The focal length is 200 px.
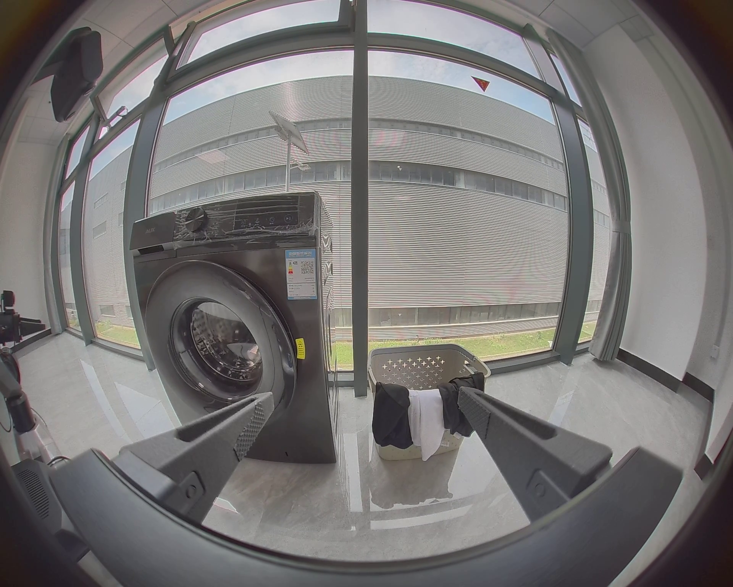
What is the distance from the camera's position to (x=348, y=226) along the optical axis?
2.833 ft

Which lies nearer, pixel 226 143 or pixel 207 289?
pixel 207 289

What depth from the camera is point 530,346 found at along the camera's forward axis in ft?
3.605

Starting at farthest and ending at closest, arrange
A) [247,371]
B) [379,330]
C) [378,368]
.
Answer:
[379,330]
[378,368]
[247,371]

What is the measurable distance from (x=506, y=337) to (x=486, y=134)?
3.979ft

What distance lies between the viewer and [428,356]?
2.460ft

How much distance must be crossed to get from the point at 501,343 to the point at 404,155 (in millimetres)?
1204

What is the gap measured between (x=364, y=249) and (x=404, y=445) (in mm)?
710

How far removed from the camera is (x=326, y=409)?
49.3cm

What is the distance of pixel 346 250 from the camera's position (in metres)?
0.870

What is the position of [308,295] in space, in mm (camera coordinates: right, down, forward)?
(-127, 4, 428)

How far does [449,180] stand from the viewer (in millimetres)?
880

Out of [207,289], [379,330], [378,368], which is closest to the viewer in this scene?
[207,289]

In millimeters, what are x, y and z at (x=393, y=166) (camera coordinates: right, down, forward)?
(131, -608, 843)

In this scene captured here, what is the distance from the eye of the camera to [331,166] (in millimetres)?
865

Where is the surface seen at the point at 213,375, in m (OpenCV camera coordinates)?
(-0.485, 0.260, 0.506)

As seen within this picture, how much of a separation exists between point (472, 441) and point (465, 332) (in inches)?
22.94

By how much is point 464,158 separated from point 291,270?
1033 mm

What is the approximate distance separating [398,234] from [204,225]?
76.4 cm

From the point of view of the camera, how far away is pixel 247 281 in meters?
0.408

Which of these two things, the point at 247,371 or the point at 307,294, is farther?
the point at 247,371

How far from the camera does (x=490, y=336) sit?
106.2 centimetres

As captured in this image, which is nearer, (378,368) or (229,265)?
(229,265)
